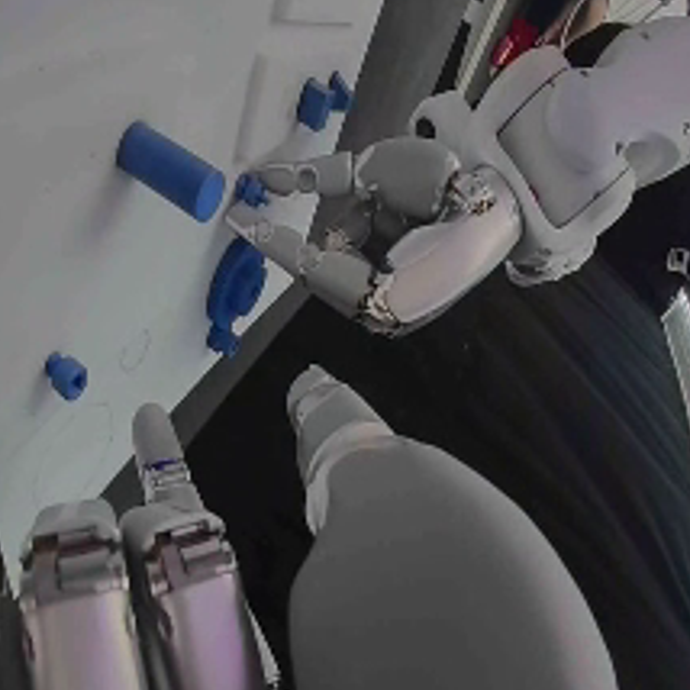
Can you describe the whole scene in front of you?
Several blue parts, including a smooth cylinder and some smaller pieces, are spread over a white work surface with a dark edge. A grey robotic hand reaches in from the right with its fingertips at one of the small blue parts, while the fingers and thumb of my own hand fill the bottom of the view. The area beyond the surface is mostly dark.
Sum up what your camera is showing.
Two grey robotic hands are at a white table with blue parts on it, and one of them is reaching for a small blue piece.
Camera-wise, the small blue peg at pixel column 62, row 372 or the surface at column 394, row 108, which is closer?
I'd say the small blue peg at pixel column 62, row 372.
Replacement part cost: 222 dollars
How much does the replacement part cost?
The replacement part costs 222 dollars.
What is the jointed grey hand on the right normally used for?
Grasping and handling objects.
